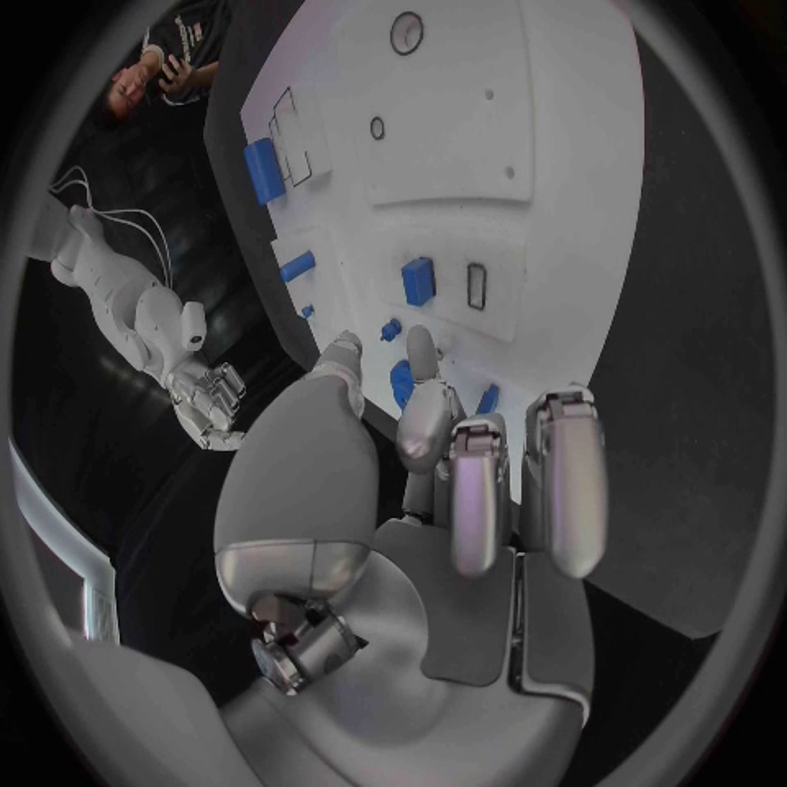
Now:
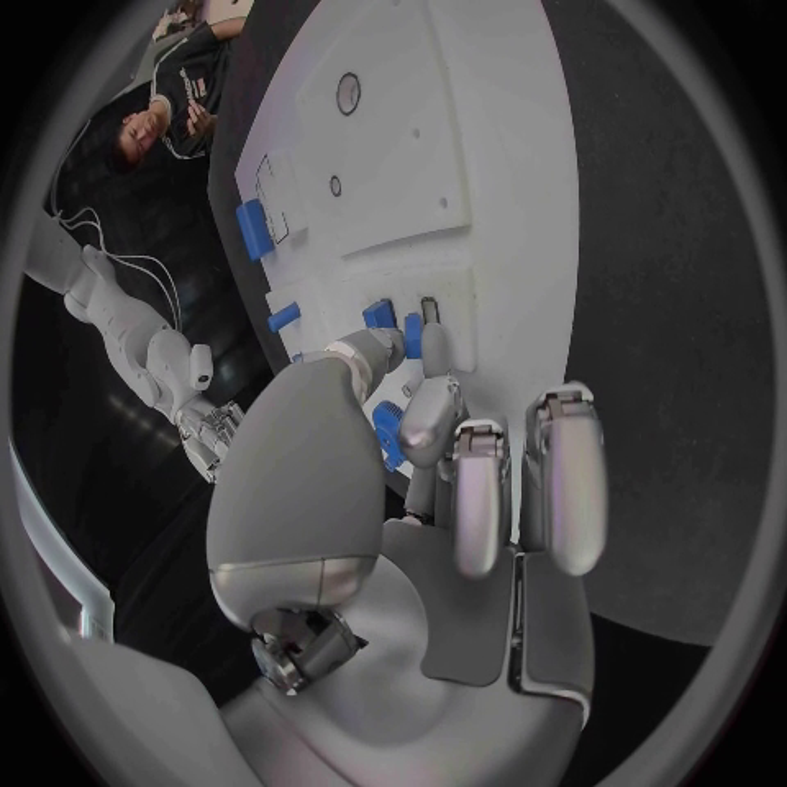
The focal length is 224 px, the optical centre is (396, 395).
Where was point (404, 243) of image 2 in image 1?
[453, 202]
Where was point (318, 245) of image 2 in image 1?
[344, 190]
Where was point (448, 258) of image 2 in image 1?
[502, 228]
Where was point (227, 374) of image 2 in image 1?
[219, 327]
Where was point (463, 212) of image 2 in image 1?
[529, 187]
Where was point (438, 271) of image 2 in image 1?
[492, 239]
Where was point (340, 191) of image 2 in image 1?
[382, 134]
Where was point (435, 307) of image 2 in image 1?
[483, 274]
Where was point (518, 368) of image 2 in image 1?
[556, 346]
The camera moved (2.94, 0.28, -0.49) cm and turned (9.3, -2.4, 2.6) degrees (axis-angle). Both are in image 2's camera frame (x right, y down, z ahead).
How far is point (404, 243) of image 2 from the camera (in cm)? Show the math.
Match in image 1: (453, 202)
Lens distortion: too large to triangulate
Depth by eye: about 12.6 cm
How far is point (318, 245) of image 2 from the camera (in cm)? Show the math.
Match in image 1: (344, 190)
Lens distortion: too large to triangulate
Depth by eye: about 18.2 cm
